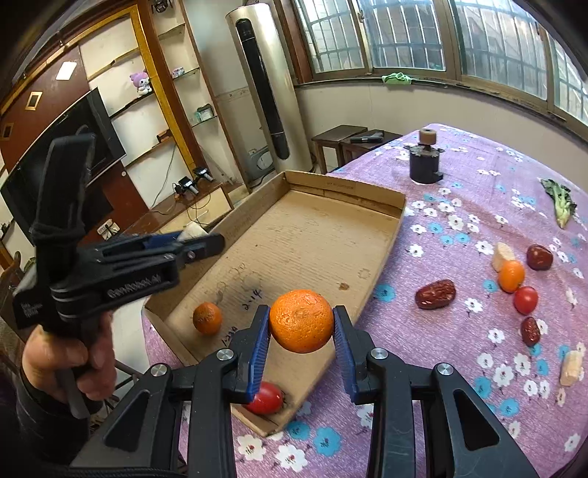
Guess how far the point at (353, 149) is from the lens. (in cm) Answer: Approx. 126.5 cm.
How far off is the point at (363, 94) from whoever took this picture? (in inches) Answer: Approx. 50.1 in.
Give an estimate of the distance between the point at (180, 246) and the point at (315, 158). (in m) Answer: Approx. 2.283 m.
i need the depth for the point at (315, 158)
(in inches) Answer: Approx. 86.3 in.
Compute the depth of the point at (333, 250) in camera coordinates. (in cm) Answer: Approx. 27.2 cm.
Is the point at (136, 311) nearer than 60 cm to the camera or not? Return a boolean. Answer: False
